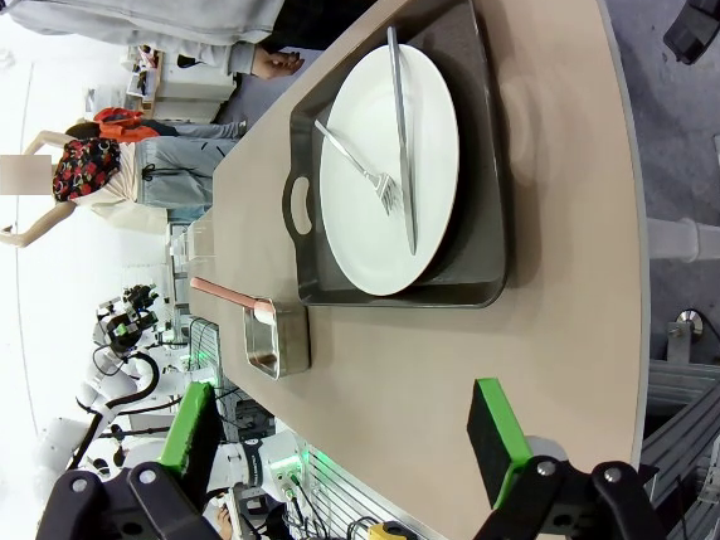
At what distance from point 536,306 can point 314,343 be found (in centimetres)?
41.2

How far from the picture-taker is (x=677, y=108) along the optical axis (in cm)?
90.0

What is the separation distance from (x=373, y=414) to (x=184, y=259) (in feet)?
8.105

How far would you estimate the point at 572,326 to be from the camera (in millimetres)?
295

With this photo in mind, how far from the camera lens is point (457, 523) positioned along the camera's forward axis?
1.310 ft

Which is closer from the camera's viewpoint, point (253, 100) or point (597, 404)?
point (597, 404)

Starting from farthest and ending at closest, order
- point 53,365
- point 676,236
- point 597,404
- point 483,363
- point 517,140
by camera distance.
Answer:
point 53,365 > point 676,236 > point 483,363 > point 517,140 > point 597,404

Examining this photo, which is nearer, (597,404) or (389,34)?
(597,404)

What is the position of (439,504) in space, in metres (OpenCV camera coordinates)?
(0.083, 0.242, 0.425)

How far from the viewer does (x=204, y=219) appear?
2282mm

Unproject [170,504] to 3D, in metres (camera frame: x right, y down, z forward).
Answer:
(-0.044, 0.054, 0.090)

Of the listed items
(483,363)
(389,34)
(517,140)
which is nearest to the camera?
(517,140)

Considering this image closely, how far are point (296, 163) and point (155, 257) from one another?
3955mm

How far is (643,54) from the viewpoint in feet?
3.130

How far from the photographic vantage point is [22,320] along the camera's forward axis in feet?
11.206

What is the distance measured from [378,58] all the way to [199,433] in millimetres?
426

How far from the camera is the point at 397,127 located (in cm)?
44.4

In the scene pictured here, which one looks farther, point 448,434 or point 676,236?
point 676,236

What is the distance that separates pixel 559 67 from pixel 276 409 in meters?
0.768

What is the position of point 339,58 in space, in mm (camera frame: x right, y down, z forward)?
(-28, -287, 574)

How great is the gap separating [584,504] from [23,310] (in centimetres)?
463.1

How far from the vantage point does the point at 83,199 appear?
1.774 m

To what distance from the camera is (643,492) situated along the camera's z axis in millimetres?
87
